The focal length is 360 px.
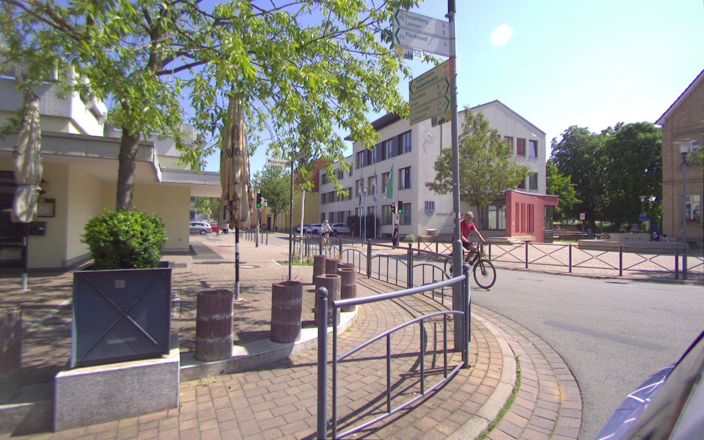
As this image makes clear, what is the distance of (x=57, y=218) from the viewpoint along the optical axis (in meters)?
9.64

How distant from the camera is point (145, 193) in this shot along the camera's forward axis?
48.3 ft

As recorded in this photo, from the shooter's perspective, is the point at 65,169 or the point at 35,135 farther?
the point at 65,169

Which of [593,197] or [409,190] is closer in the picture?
[409,190]

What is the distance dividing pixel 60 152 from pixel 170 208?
7260 mm

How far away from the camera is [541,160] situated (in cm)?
3785

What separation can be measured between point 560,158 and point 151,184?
52355mm

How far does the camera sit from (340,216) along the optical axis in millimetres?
55688

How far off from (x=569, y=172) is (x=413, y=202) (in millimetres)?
28071

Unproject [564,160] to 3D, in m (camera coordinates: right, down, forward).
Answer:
(29.38, -7.30, 49.35)

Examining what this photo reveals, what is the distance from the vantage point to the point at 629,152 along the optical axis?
41926 millimetres

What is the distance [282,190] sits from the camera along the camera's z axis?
56.8 m

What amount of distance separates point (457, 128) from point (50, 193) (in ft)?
34.6

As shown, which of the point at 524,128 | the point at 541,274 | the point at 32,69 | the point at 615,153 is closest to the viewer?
the point at 32,69

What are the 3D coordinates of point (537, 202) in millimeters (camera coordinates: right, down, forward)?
(17745, -1221, 34011)

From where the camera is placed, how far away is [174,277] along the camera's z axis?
8372mm

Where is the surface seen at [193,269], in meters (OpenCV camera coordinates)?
(-4.05, 1.36, 9.58)

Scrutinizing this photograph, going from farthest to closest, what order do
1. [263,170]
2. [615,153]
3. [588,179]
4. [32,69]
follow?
[263,170]
[588,179]
[615,153]
[32,69]

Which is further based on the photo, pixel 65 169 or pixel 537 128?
pixel 537 128

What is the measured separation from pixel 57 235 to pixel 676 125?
1537 inches

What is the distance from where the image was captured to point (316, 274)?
7.93 metres

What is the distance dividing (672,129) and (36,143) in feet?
127

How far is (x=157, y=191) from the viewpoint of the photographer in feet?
48.9
